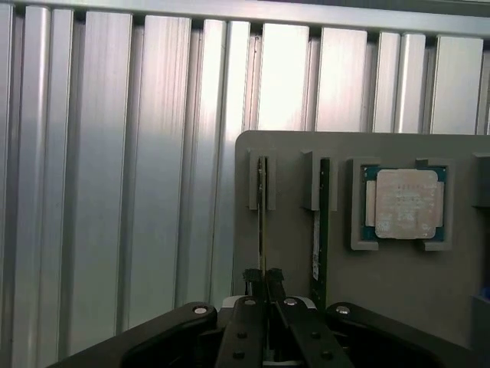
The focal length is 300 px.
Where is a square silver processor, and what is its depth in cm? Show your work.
Position in the image: (409, 203)
Opposite edges: (406, 238), (410, 169)
Span in pixels = √((410 - 406)² + (238 - 169)²) = 69 px
Real span ≈ 4.3 cm
Distance = focal length · real span / span in pixels = 300 · 4.3 / 69 = 18.7 cm
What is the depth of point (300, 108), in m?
0.20
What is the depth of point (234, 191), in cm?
20.1
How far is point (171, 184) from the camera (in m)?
0.20
